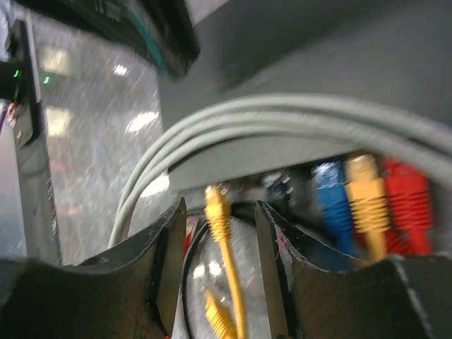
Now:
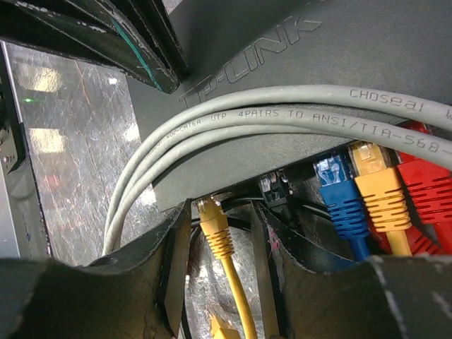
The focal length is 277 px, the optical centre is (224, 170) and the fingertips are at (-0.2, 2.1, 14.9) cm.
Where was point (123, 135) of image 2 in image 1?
[143, 120]
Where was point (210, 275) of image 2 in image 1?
[210, 257]
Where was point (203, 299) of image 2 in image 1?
[202, 277]
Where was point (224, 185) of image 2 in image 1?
[232, 176]
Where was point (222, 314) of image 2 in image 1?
[217, 291]
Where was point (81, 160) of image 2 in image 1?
[98, 141]
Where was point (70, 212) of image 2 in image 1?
[80, 191]
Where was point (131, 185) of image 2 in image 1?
[147, 170]
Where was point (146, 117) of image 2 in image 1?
[170, 105]
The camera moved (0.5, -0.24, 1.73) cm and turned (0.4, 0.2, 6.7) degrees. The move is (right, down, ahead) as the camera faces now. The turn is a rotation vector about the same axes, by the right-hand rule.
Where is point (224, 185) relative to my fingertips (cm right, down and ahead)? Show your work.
Match in image 1: (232, 176)
Lens distortion: small
With the camera's turn undone = (232, 176) rotated by (-0.4, -0.2, -6.7) degrees = (232, 177)
Parallax in x = 232 − 224 = 8 px, too small to triangulate
Depth ≈ 13.2 cm
Right of the camera = (x − centre x) × depth ÷ focal length = (224 − 224) × 13.2 ÷ 277 = 0.0 cm
Down from the camera = (y − centre y) × depth ÷ focal length = (185 − 170) × 13.2 ÷ 277 = 0.7 cm
From the fingertips = (right, down, depth) − fingertips = (0.0, 0.7, 13.2) − (-0.2, 2.1, 14.9) = (0.2, -1.4, -1.7) cm
Between the fingers? no
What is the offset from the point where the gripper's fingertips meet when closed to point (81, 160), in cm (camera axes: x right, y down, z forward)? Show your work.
Match in image 1: (98, 141)
Lens distortion: small, but the parallax is too slight for a reliable depth
Depth ≈ 28.1 cm
Right of the camera = (x − centre x) × depth ÷ focal length = (81 − 224) × 28.1 ÷ 277 = -14.5 cm
Down from the camera = (y − centre y) × depth ÷ focal length = (160 − 170) × 28.1 ÷ 277 = -1.0 cm
From the fingertips = (right, down, depth) − fingertips = (-14.5, -1.0, 28.1) − (-0.2, 2.1, 14.9) = (-14.3, -3.1, 13.2) cm
Between the fingers? no
